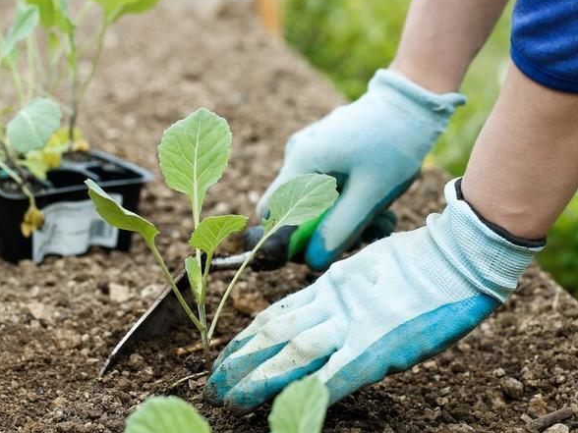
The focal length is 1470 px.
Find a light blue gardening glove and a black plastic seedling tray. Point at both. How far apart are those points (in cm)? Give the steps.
Light blue gardening glove: pixel (376, 310), depth ~ 87.0 cm
Black plastic seedling tray: pixel (55, 203), depth ~ 105.9 cm
Gap across the image ~ 22.5 cm
Depth gap = 105.9 - 87.0 = 18.9 cm
Total distance = sqrt(gap across the image**2 + depth gap**2) = sqrt(22.5**2 + 18.9**2) = 29.4 cm
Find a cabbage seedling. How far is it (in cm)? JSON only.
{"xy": [195, 180], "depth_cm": 87.6}
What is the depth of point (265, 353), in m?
0.868
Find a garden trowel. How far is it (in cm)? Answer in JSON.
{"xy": [262, 261], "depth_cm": 97.0}
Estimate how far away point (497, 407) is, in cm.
92.0
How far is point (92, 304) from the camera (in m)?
1.019
